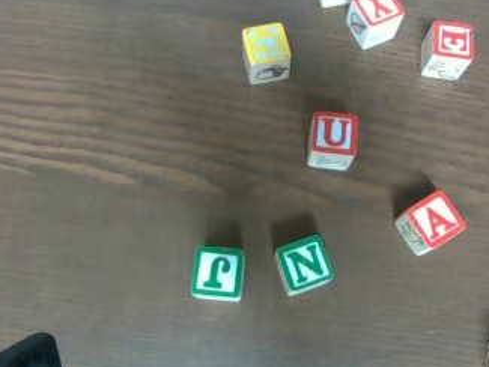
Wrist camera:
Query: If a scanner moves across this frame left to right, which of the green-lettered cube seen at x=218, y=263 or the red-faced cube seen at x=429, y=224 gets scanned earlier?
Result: the green-lettered cube
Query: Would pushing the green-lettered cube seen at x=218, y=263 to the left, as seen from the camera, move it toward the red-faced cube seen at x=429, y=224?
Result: no
